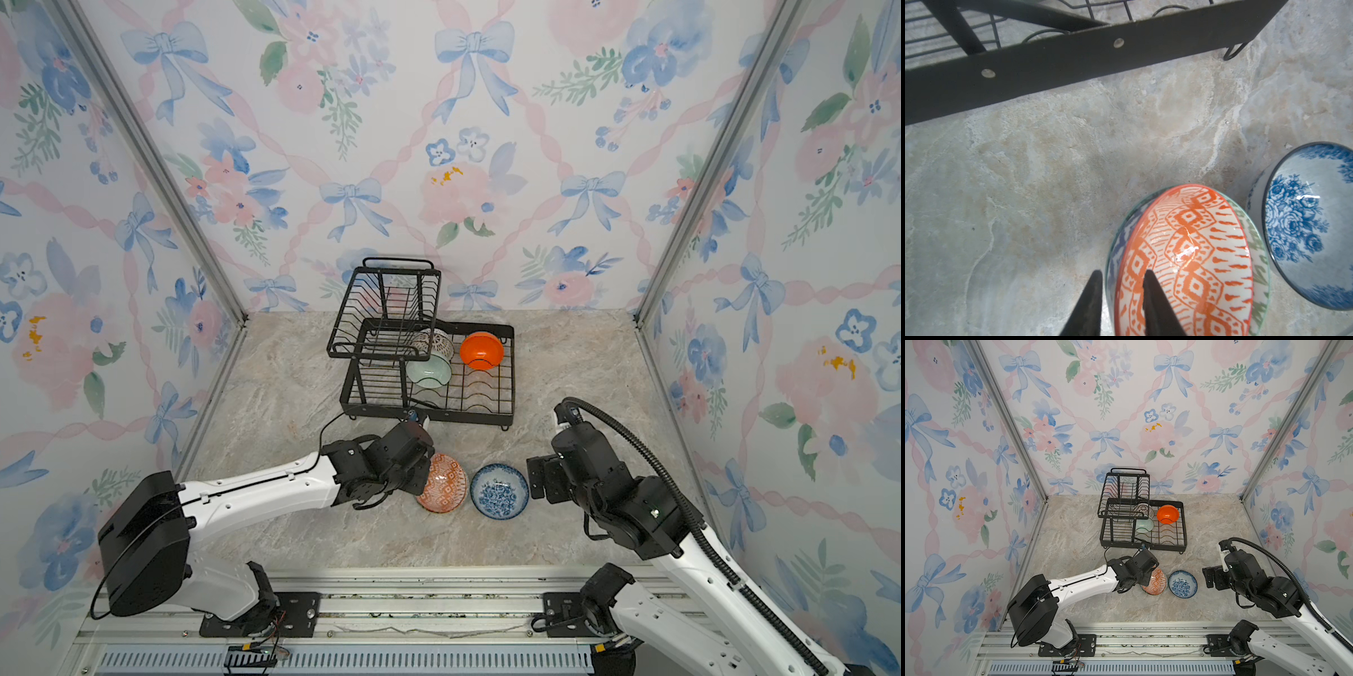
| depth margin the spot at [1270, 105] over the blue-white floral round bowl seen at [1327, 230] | 37 mm |
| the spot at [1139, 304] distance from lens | 106 mm |
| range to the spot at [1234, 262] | 132 mm |
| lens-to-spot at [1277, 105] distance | 224 mm |
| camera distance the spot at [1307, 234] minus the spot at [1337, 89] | -47 mm |
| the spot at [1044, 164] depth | 182 mm |
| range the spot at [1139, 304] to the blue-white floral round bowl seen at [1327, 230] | 202 mm |
